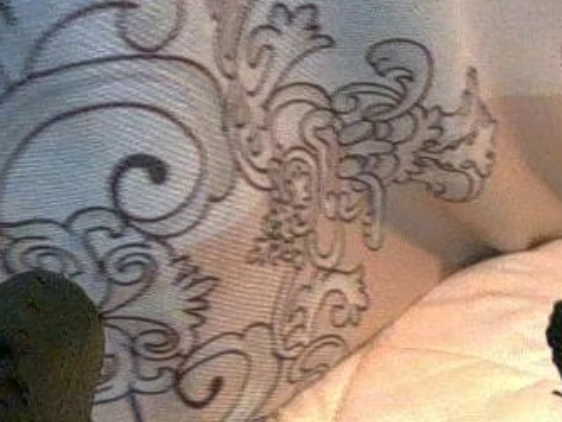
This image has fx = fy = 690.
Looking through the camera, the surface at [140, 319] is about 207 mm away.
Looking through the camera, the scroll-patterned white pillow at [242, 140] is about 201 mm away.
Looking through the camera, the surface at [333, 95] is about 242 mm away.
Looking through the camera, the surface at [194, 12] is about 179 mm away.
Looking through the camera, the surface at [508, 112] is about 316 mm away.
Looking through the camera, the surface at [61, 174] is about 178 mm away.
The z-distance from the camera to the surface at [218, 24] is 187 mm.
